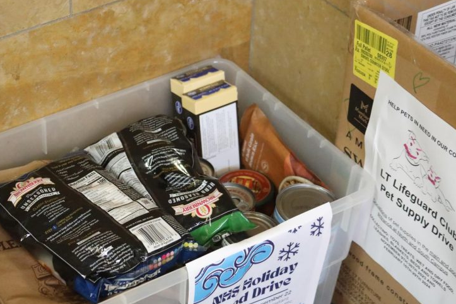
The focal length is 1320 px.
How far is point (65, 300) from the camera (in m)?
1.68
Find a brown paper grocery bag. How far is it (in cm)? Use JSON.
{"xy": [5, 263], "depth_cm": 173.3}
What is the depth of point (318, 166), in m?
1.86
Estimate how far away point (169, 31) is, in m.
1.90
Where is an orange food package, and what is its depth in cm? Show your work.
Position in the image: (268, 149)
Edge pixels: (241, 115), (322, 186)
Size in pixels = sqrt((322 - 241)**2 + (186 - 115)**2) = 108 px
True size ~ 15.5 cm
Distance = focal length * true size / size in pixels = 1320 * 15.5 / 108 = 189.4 cm
